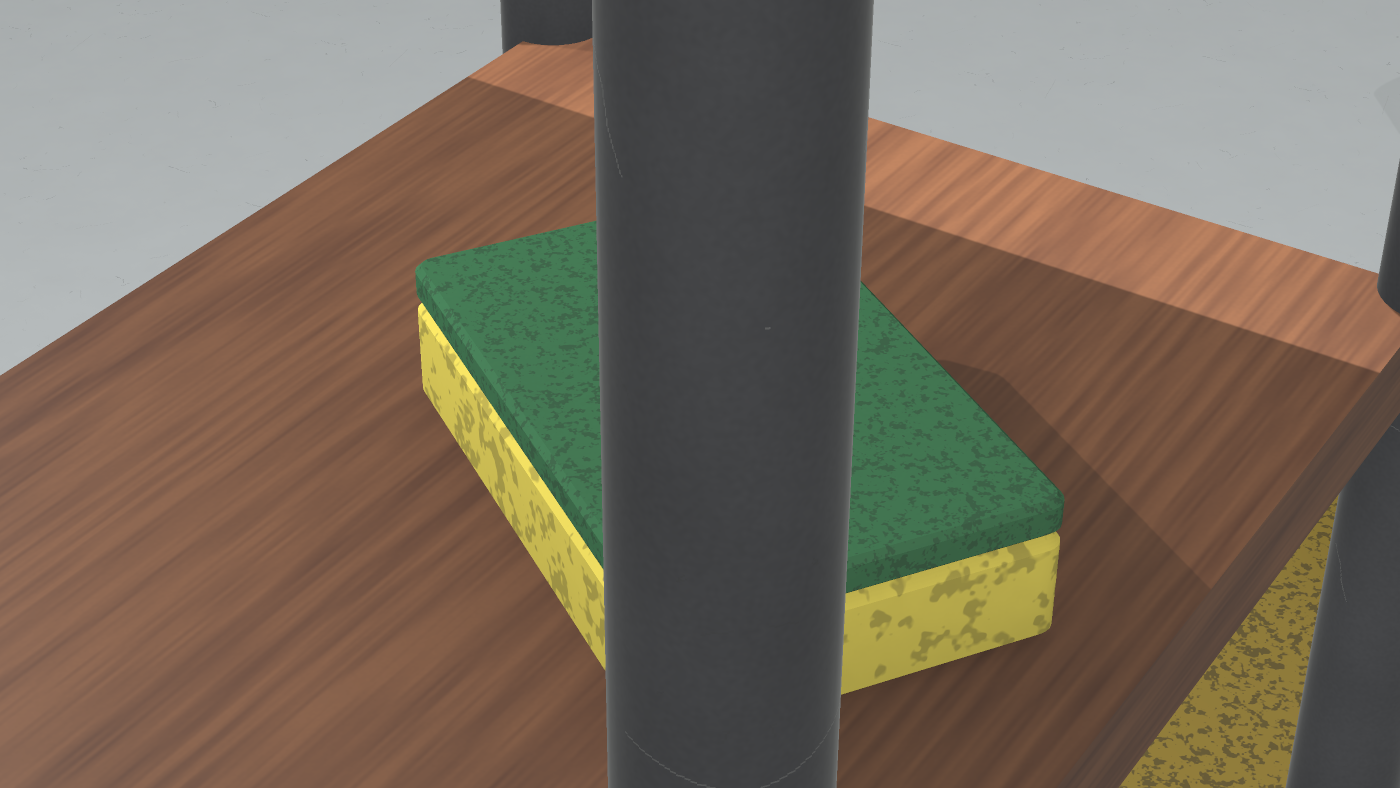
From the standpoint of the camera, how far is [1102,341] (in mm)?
423

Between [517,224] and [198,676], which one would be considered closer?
[198,676]

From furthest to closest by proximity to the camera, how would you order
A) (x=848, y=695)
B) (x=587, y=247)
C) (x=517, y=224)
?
(x=517, y=224), (x=587, y=247), (x=848, y=695)

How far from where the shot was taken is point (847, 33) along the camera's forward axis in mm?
191

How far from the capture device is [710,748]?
0.742ft

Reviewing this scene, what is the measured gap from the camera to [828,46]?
19.0cm

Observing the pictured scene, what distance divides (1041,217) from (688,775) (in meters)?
0.244

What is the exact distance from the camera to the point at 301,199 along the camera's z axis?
1.508ft

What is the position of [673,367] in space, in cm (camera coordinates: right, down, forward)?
(-0.2, -0.2, 20.4)

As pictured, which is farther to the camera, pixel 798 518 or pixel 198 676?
pixel 198 676

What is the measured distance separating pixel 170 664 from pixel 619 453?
0.160m

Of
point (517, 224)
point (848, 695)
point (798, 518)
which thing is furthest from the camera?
point (517, 224)

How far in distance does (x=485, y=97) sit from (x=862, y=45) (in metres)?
0.303

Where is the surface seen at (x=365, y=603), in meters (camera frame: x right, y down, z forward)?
(-0.047, 0.030, 0.367)

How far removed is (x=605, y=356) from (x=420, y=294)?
0.188 m

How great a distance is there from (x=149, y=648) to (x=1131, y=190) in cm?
227.5

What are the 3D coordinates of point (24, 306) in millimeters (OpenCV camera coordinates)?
(-622, -81, 2379)

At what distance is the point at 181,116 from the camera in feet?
8.793

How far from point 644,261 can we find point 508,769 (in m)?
0.152

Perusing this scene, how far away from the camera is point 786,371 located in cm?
20.5

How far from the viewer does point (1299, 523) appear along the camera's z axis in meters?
0.403

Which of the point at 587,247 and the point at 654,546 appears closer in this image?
the point at 654,546

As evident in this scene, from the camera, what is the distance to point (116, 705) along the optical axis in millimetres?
349
